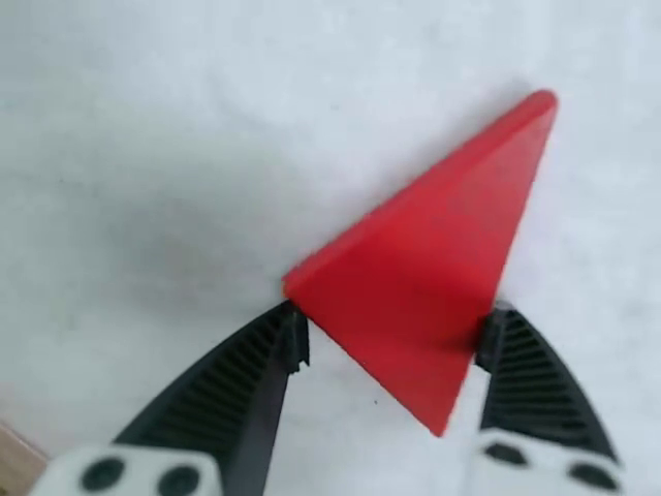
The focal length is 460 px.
In camera coordinates, the spot at (396, 148) has a depth of 9.8 centimeters.
The real-world distance between the spot at (186, 230) and the spot at (580, 408) is approximately 9.1 centimeters.
The image puts the spot at (274, 116) at a depth of 9.6 centimeters.
The distance between the lens and the spot at (283, 287) is 11.6 centimeters.
Taking depth into account, the spot at (274, 116) and the spot at (215, 191) are 2.2 centimeters apart.
